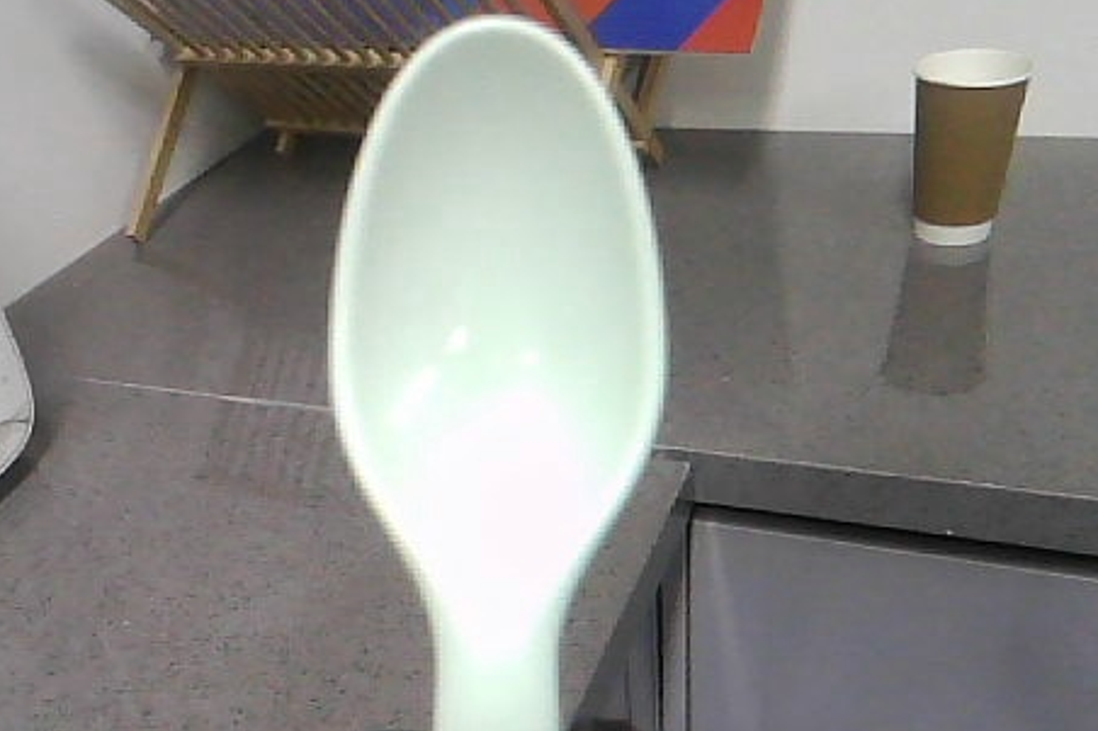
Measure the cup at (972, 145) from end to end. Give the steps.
Actual size ≈ 15.3 cm
Edges: (972, 49), (972, 244)
Apparent size = 244 - 49 = 195 px
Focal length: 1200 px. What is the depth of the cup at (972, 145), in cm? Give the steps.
Distance = focal length × actual size / apparent size = 1200 × 15.3 / 195 = 94.2 cm
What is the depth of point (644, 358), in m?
0.154
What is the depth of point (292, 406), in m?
0.895
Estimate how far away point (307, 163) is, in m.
1.318
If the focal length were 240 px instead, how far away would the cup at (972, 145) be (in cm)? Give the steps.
Distance = focal length × actual size / apparent size = 240 × 15.3 / 195 = 18.8 cm
